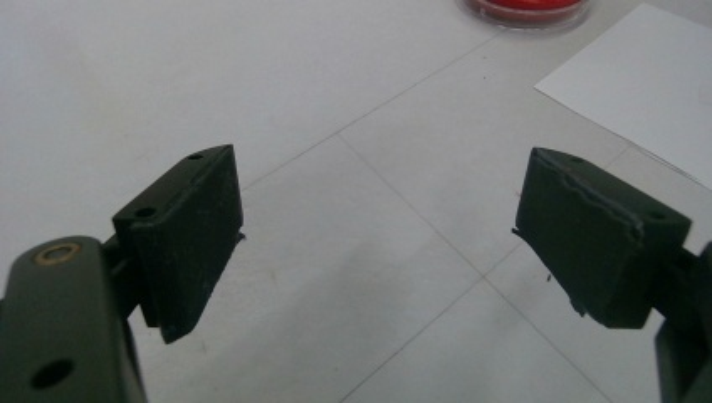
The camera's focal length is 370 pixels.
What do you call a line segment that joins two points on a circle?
It is called a chord.
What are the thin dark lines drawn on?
The pale surface
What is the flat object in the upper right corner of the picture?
A white sheet, like paper
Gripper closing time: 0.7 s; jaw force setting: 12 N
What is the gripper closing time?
0.7 s
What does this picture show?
A robot gripper's two dark jaws are open above a pale surface marked with thin lines, with a white sheet and part of a round, clear-rimmed red object near the top.
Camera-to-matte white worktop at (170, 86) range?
198 mm
